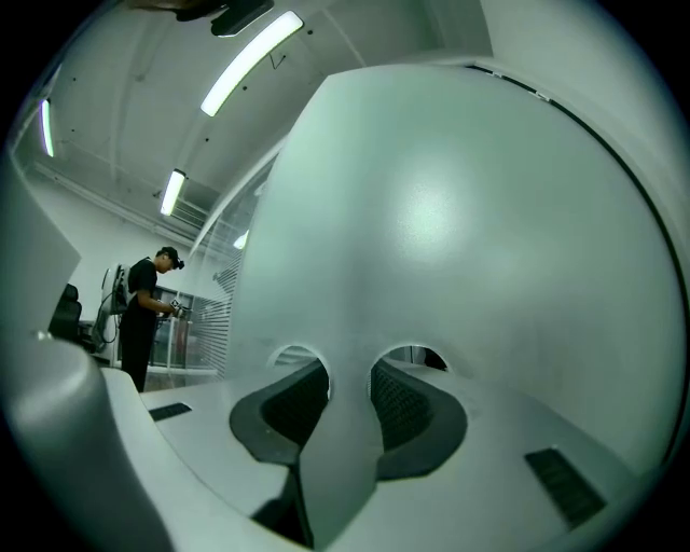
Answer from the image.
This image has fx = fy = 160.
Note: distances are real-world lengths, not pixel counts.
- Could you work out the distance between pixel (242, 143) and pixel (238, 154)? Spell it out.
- Twenty-one centimetres
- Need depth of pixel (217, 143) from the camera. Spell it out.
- One hundred seventy-one centimetres
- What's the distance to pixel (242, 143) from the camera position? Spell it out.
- One hundred eighty-three centimetres
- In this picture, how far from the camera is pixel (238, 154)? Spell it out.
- One hundred ninety-eight centimetres
